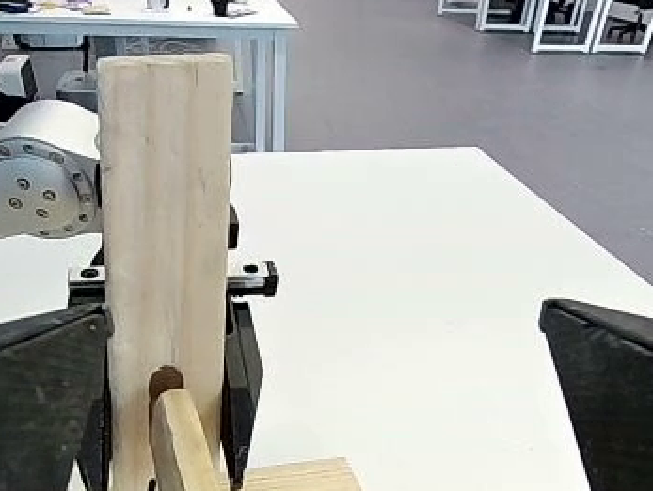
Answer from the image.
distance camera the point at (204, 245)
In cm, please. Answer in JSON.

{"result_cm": 18.4}

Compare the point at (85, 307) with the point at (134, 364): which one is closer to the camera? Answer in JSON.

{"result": "point at (85, 307)"}

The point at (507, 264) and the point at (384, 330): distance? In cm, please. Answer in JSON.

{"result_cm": 17.4}

